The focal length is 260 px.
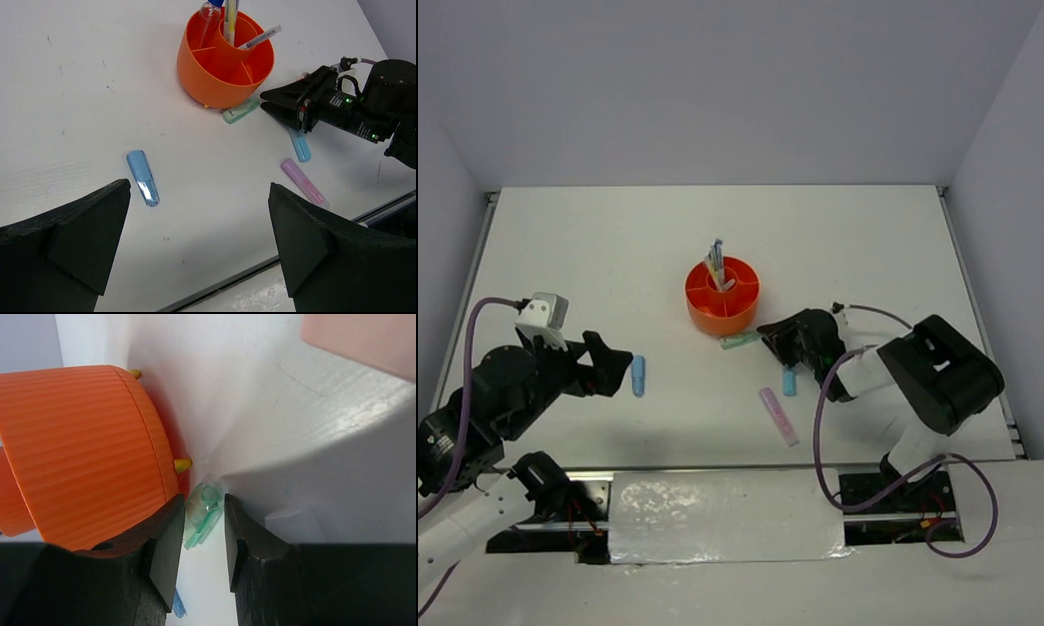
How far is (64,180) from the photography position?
34.4cm

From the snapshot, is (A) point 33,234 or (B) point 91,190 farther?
(B) point 91,190

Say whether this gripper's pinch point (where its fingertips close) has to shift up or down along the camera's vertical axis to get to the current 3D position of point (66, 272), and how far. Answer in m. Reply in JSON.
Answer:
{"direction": "down", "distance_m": 0.022}

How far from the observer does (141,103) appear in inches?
16.32

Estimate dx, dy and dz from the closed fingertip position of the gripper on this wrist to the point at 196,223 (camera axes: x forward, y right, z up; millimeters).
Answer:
(235, -11, -81)

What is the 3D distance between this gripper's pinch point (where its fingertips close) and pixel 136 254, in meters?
0.24

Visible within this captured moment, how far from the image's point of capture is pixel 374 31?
0.74 metres

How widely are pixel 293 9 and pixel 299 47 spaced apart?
4.48 inches

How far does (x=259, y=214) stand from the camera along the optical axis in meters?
0.42

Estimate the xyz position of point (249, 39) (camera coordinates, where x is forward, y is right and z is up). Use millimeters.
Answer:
(393, 64, 184)

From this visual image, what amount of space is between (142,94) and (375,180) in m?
0.50

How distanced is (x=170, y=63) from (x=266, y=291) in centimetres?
40.9

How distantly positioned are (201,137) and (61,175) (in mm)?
215

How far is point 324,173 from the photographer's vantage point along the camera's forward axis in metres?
0.49

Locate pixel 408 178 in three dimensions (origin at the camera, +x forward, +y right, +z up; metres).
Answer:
(0.568, 0.450, -0.045)

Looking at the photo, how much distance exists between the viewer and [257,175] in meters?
0.44

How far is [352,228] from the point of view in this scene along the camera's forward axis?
80 millimetres

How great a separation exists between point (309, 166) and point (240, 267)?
9.10 inches

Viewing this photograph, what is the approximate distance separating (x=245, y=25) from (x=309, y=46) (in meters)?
0.29

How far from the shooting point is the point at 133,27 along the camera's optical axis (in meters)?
0.45

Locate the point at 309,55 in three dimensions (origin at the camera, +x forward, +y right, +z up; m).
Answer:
(0.586, 0.235, 0.236)

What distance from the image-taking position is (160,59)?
451mm

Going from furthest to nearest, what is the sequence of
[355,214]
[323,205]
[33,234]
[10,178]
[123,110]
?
[355,214] → [323,205] → [123,110] → [10,178] → [33,234]

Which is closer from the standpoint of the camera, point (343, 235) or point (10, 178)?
point (343, 235)

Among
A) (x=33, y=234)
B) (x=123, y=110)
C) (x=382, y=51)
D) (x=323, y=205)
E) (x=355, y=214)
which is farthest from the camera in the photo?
(x=382, y=51)

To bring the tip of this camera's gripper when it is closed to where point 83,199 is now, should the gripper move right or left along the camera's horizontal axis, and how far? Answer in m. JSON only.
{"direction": "left", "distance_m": 0.047}

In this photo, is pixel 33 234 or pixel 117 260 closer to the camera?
pixel 33 234
